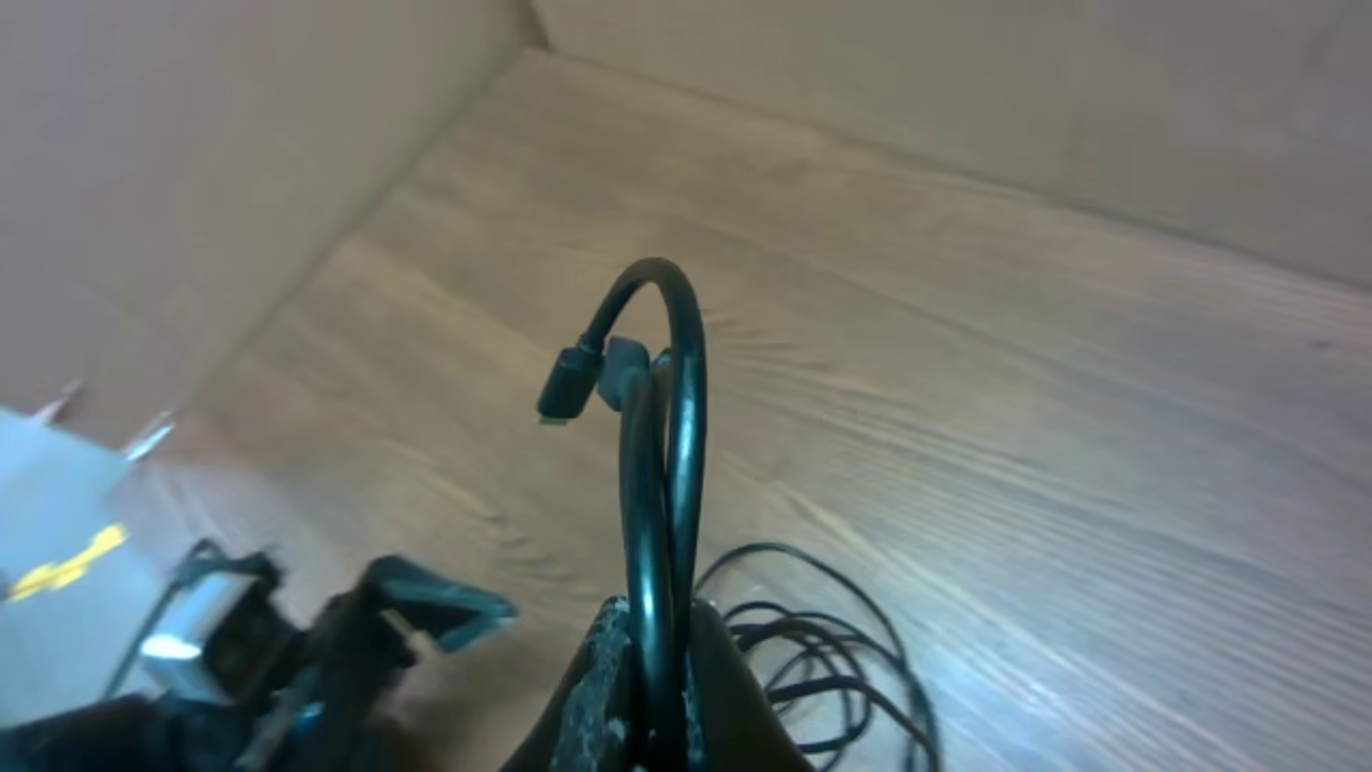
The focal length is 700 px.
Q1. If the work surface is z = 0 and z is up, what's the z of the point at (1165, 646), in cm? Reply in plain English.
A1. Its height is 0.0 centimetres.

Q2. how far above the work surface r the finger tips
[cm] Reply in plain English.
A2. The tips are 47.5 centimetres up.

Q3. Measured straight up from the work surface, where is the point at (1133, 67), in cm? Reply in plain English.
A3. Its height is 14.9 centimetres.

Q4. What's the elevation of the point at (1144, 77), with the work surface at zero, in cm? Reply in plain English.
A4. It's 14.1 centimetres up.

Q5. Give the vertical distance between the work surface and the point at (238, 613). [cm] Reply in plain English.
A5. It's 32.2 centimetres up.

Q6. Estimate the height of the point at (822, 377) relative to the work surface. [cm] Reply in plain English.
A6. It's 0.0 centimetres up.

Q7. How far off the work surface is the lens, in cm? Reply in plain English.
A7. It's 57.1 centimetres up.

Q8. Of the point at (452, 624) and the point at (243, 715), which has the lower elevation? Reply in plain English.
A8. It's the point at (452, 624).

